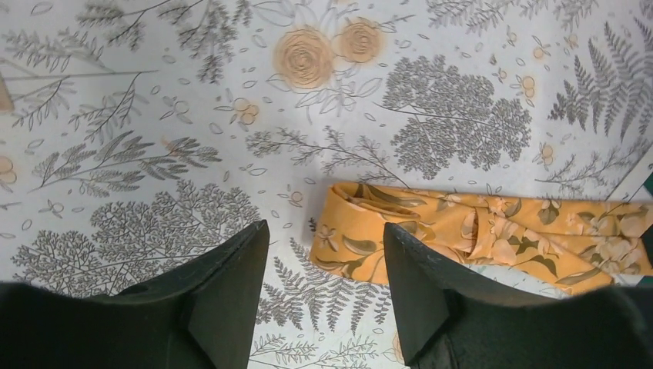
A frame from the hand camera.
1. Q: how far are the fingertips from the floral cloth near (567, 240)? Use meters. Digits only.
0.253
